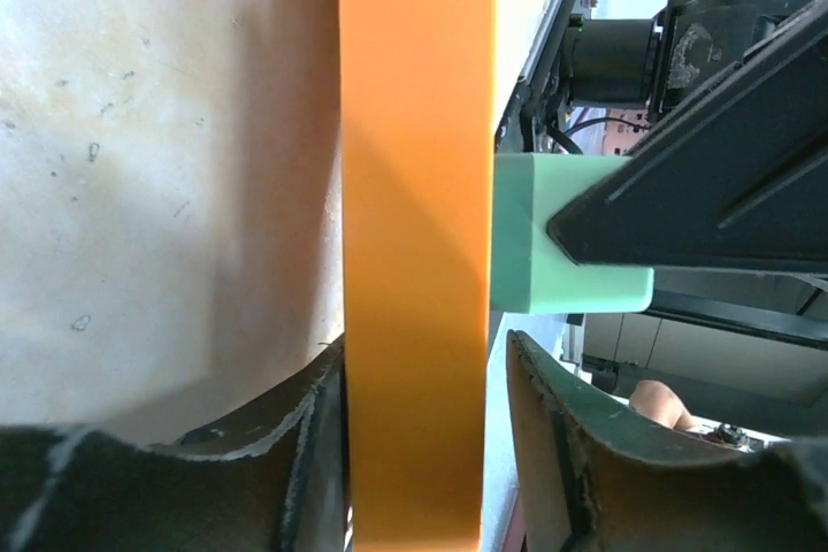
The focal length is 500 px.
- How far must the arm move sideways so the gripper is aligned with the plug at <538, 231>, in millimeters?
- 25 mm to the right
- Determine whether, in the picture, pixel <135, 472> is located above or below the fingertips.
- Below
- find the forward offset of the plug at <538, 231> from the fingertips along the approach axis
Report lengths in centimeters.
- Approx. 0.6 cm
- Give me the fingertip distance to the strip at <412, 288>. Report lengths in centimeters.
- Approx. 4.3 cm
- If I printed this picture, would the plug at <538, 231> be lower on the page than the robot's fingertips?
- No
